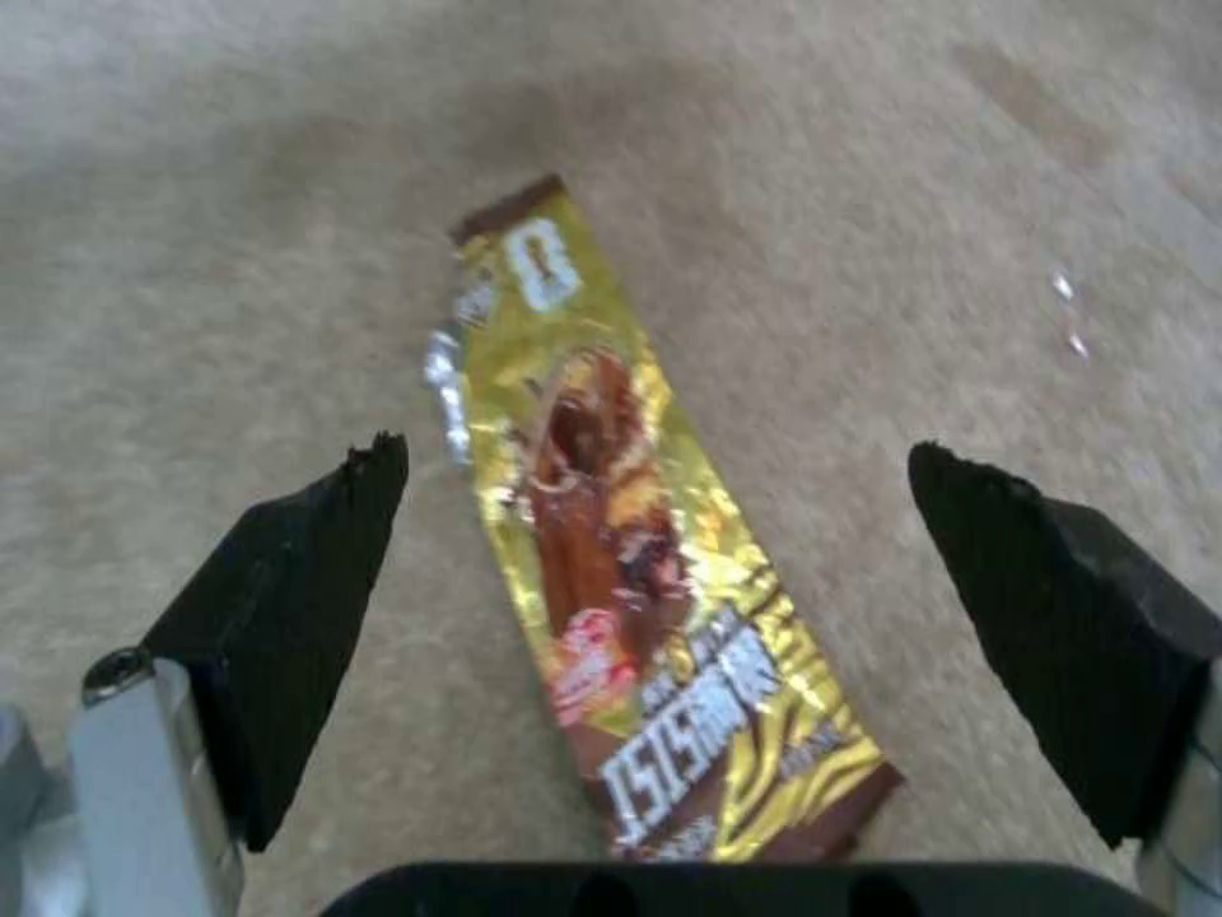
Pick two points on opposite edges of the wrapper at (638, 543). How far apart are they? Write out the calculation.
True size ≈ 7.5 cm
Opposite edges: (517, 612), (727, 493)
Size in the image = √((727 − 517)² + (612 − 493)²) = 241 px
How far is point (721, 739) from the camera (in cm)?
16.8
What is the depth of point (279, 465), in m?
0.210
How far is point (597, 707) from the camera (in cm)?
17.1
